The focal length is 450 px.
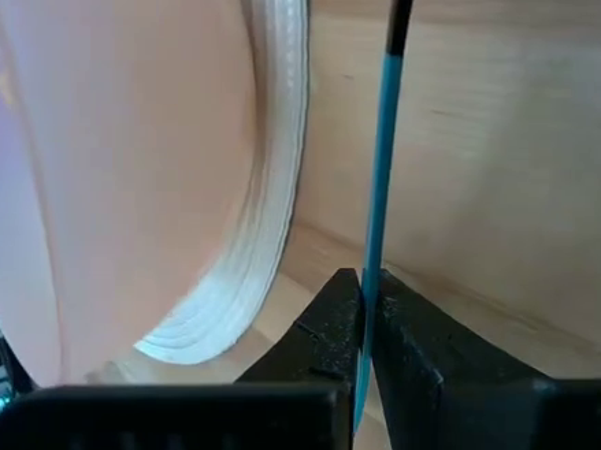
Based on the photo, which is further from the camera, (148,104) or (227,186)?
(227,186)

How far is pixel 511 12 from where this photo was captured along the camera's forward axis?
0.255 ft

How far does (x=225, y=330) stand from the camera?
195 millimetres

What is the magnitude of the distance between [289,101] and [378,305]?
64 mm

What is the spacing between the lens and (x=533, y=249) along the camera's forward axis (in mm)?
87

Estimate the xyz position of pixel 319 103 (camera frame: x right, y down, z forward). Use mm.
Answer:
(5, -33, 120)

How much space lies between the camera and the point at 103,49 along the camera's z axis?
0.086 metres

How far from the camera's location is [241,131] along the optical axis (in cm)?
12.4

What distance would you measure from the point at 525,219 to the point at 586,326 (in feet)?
0.077

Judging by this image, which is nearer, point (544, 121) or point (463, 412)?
point (463, 412)

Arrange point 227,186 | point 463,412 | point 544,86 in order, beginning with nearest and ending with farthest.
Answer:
point 463,412 → point 544,86 → point 227,186

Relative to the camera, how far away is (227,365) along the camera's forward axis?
0.680 feet

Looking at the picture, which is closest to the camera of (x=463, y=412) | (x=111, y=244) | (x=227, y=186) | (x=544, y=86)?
(x=463, y=412)

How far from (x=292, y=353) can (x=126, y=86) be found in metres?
0.062

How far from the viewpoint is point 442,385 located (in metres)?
0.060

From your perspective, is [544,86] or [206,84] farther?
[206,84]

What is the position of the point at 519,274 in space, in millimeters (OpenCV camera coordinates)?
(46, 10, 91)

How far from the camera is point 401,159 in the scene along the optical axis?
0.105 m

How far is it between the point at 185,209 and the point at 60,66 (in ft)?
0.140

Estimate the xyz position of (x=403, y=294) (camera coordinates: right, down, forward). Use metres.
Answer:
(0.021, 0.014, 0.091)

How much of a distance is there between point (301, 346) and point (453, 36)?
0.067 meters

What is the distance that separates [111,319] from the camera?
0.361 feet

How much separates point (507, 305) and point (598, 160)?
0.036m
